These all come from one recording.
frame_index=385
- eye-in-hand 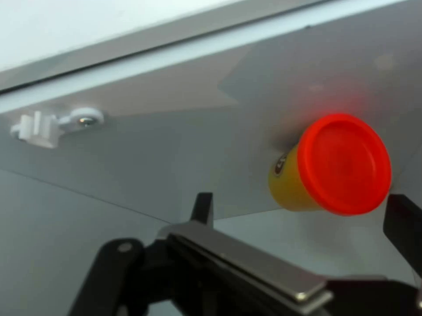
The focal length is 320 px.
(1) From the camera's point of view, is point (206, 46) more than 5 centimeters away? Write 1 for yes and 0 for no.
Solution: 1
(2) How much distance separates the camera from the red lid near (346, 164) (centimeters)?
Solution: 16.0
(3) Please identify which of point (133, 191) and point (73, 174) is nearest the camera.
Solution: point (73, 174)
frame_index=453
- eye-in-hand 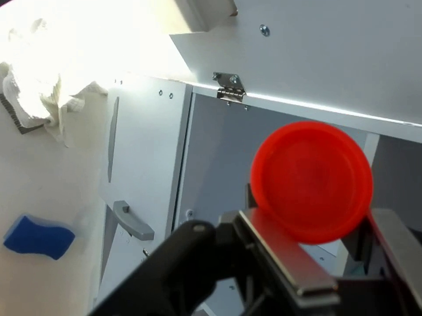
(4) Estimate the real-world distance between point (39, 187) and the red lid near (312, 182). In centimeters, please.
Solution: 68.9
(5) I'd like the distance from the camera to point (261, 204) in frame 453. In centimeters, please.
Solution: 12.4
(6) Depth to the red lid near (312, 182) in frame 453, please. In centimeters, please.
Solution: 12.6
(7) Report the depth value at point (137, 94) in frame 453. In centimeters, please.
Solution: 53.1
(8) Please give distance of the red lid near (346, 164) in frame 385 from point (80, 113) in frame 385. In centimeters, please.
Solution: 12.7
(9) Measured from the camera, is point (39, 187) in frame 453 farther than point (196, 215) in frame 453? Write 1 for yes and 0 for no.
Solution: 1
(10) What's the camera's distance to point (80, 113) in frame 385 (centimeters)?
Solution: 14.0
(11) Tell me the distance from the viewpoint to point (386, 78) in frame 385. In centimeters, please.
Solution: 13.3
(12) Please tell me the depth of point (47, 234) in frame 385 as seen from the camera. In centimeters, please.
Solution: 21.1
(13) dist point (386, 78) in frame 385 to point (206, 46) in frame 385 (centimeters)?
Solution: 8.0
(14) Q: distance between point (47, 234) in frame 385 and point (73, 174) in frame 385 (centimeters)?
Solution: 4.1
